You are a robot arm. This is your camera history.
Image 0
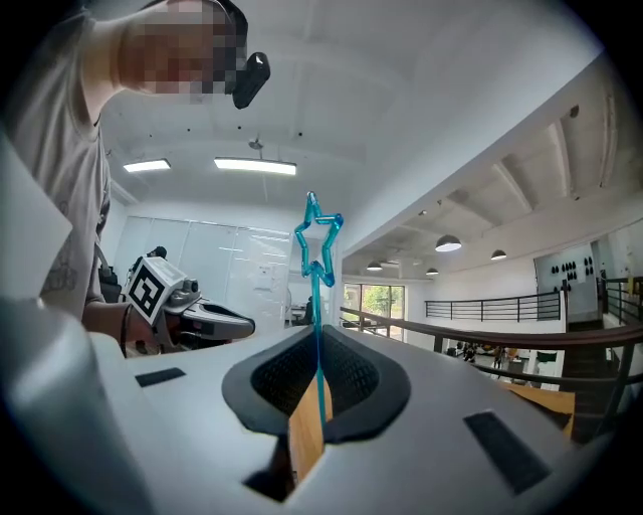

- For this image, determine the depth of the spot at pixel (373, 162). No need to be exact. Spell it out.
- Two hundred seventeen centimetres
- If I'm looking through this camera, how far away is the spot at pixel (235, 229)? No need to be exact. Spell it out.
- Two hundred seventy centimetres
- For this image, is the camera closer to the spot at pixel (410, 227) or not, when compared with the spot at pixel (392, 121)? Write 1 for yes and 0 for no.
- 0
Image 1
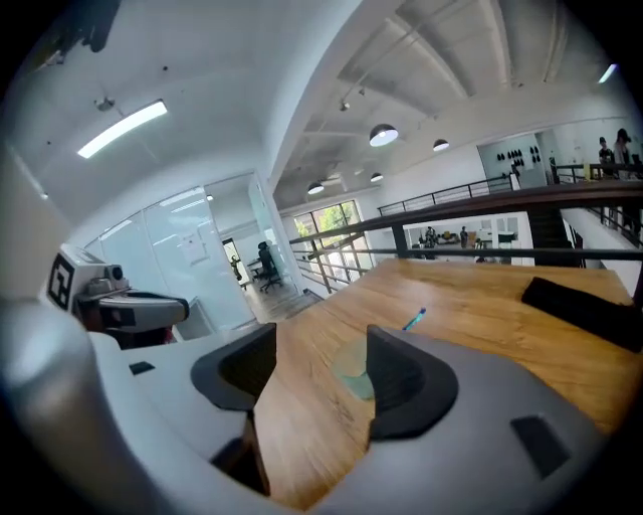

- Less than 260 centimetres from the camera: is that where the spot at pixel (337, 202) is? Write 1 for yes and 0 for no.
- 0
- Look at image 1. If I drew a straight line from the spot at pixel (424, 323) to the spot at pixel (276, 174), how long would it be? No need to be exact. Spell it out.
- Two hundred sixty-four centimetres
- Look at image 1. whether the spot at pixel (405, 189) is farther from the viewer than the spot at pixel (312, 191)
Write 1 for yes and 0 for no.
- 1
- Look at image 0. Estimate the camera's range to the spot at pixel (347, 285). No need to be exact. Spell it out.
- Six hundred nine centimetres
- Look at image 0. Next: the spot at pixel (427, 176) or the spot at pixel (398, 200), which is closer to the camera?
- The spot at pixel (427, 176)
